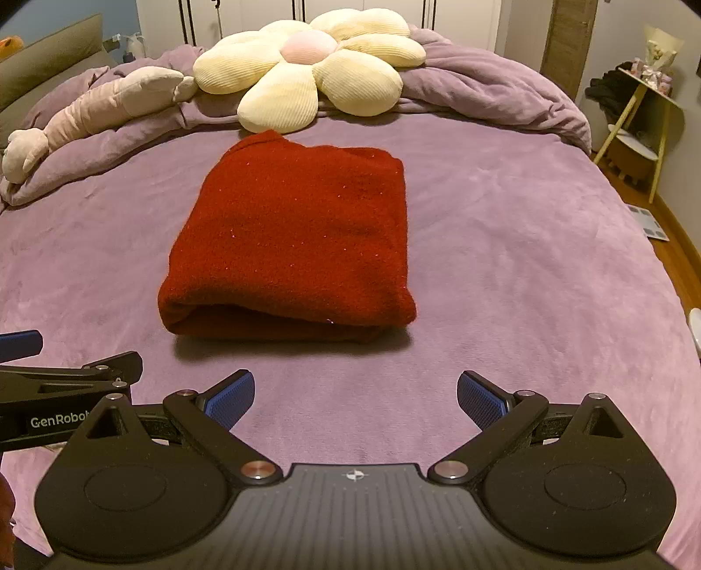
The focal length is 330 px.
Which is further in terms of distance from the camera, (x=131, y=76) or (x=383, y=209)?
(x=131, y=76)

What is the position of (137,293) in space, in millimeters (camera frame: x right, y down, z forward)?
(-260, -4, 327)

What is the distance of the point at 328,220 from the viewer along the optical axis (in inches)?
10.87

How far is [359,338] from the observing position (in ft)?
0.903

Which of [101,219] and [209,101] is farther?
[209,101]

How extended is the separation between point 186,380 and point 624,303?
0.478 metres

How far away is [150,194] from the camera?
0.463m

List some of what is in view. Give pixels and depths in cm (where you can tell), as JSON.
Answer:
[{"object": "dark red knitted garment", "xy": [297, 245], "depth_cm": 26.0}, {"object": "purple bedspread", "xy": [525, 271], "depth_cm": 32.6}, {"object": "bunched purple duvet", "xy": [482, 91], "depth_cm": 55.7}, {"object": "cream flower-shaped cushion", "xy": [306, 65], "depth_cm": 57.4}, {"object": "yellow-legged side table", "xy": [662, 143]}]

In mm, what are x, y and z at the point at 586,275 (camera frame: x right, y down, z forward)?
(276, -26, 319)

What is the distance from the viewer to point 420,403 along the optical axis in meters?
0.242

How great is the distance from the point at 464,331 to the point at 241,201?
0.772 ft

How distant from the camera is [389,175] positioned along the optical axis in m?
0.337

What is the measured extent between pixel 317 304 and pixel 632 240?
0.476 m

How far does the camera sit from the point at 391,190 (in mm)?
329

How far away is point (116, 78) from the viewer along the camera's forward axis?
0.601 metres

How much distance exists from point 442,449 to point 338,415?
3.26 inches

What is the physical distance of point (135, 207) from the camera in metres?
0.443

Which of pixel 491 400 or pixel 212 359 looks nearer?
pixel 491 400
